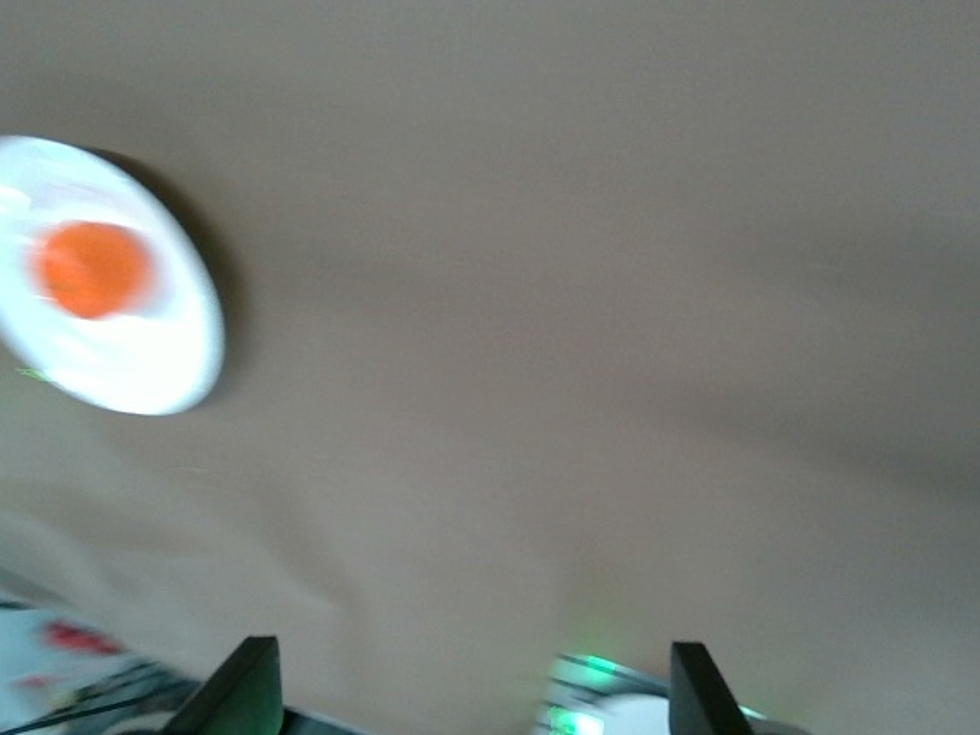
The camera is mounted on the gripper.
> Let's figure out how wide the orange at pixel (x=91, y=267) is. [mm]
Around 78 millimeters.
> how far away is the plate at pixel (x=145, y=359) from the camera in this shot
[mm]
Around 559 millimeters.
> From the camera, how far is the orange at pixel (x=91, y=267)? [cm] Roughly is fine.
Around 48 centimeters.
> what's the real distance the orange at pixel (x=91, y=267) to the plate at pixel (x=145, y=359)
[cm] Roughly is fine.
Around 10 centimeters.
